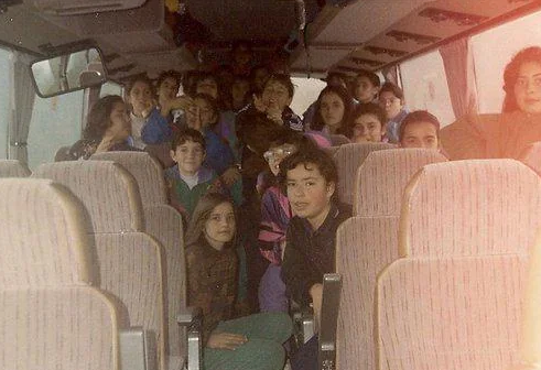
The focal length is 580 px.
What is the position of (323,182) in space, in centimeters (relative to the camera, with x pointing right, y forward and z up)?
(25, 272, 1)

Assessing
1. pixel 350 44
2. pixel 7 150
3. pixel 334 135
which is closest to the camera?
pixel 7 150

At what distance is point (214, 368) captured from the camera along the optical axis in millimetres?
2782

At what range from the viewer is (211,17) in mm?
6022

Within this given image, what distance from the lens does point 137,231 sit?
218 cm

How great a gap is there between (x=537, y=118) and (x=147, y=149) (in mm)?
1947

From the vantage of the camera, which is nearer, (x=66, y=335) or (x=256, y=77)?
(x=66, y=335)

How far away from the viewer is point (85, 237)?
4.33 ft

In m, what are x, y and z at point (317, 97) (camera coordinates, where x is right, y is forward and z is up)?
(0.38, 4.67, 0.70)

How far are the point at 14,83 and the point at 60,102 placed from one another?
197 millimetres

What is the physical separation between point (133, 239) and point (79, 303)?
2.78ft

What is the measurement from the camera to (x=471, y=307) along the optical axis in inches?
61.2

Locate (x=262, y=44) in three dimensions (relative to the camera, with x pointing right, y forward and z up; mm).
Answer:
(-88, 7182, 1719)

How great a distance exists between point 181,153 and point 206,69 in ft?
9.71

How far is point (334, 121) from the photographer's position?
4.38m

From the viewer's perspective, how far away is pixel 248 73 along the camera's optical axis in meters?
6.18

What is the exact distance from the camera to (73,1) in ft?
9.02

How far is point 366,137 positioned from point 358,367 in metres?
2.23

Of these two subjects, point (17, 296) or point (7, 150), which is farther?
point (7, 150)

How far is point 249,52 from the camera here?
282 inches

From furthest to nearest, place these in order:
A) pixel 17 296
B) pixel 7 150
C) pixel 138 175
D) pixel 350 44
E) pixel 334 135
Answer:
pixel 350 44 > pixel 334 135 > pixel 138 175 > pixel 7 150 > pixel 17 296

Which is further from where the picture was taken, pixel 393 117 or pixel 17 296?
pixel 393 117

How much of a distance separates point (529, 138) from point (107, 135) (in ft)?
6.32
